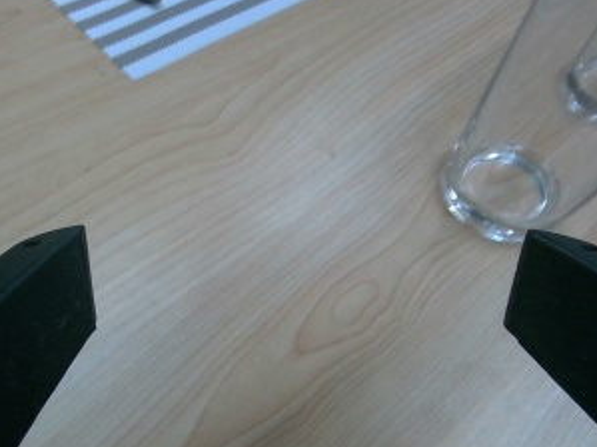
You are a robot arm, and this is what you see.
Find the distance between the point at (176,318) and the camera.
Approximately 172 mm
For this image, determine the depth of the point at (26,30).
Approximately 258 mm
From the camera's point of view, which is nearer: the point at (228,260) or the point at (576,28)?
The point at (576,28)
